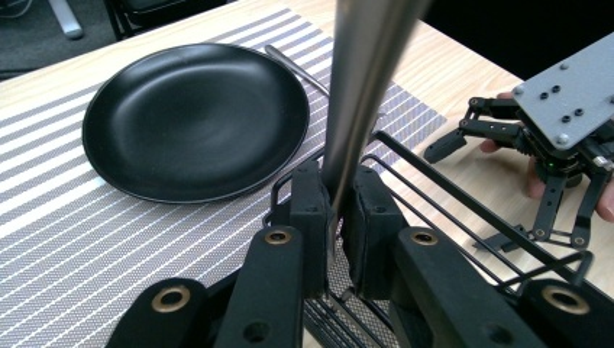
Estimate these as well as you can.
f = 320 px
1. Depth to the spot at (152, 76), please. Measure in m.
About 0.339m
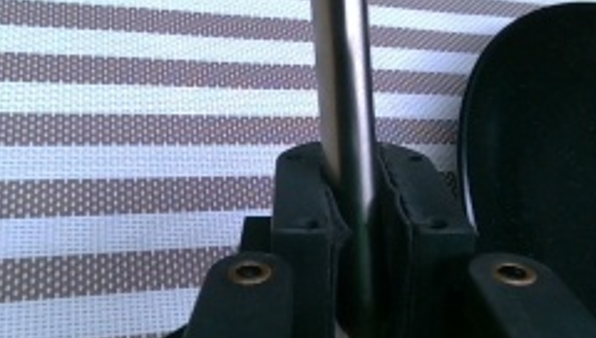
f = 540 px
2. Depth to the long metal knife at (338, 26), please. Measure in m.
About 0.080m
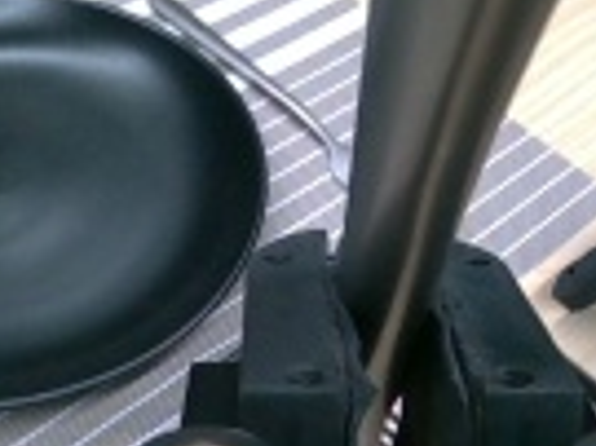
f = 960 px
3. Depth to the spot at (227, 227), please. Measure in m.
About 0.366m
